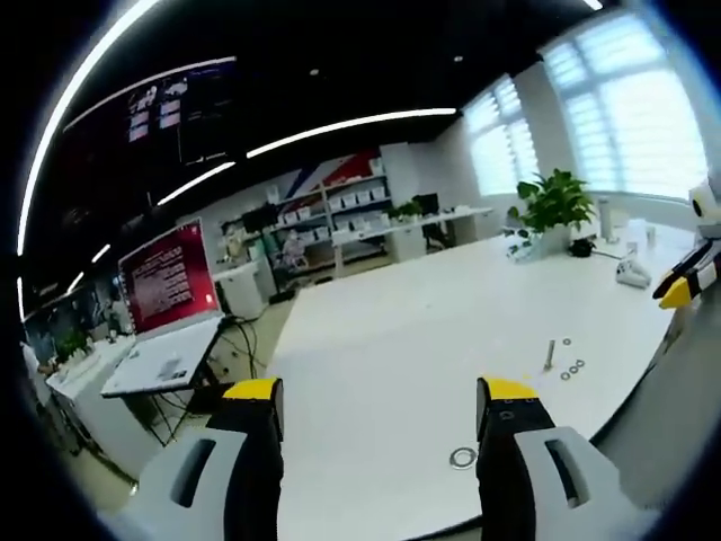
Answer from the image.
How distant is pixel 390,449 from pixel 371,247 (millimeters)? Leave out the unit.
5297
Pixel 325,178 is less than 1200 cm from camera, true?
yes
